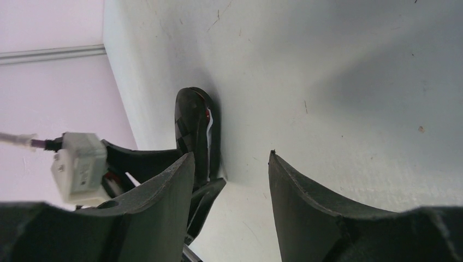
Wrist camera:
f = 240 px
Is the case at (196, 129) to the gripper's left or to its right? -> Left
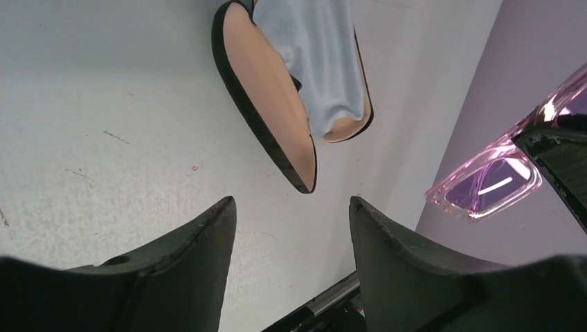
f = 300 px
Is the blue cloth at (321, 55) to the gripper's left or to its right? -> Right
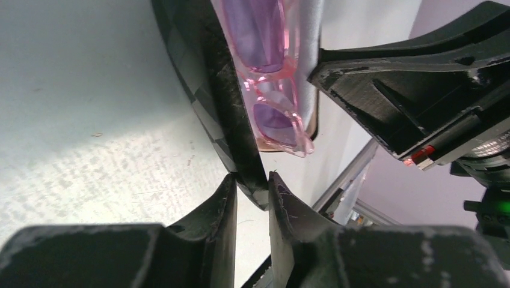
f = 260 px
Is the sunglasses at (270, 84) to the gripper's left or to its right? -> Right
